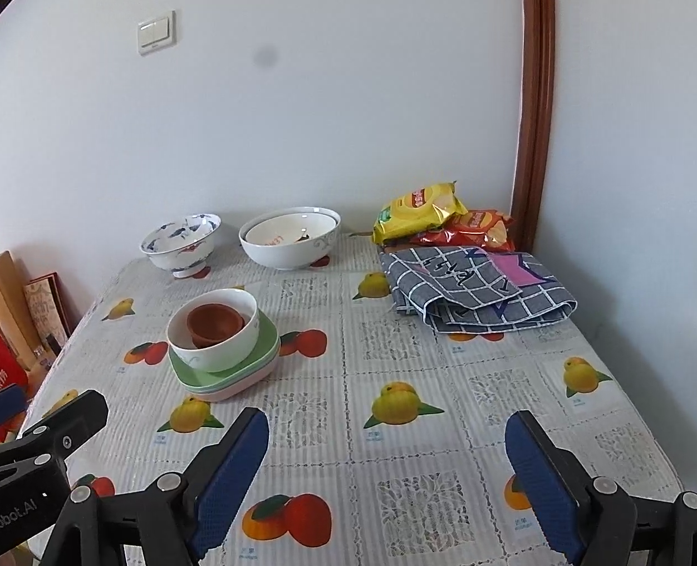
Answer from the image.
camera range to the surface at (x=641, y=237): 40 centimetres
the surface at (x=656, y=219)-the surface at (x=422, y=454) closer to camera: the surface at (x=422, y=454)
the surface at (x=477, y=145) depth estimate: 70 centimetres
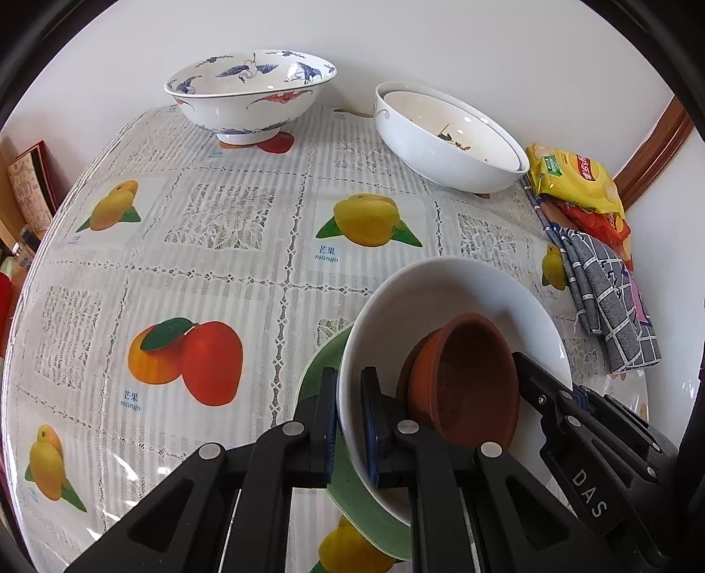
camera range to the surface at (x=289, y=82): 24 centimetres
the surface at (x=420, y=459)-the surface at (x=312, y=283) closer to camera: the surface at (x=420, y=459)
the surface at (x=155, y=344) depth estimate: 14 centimetres
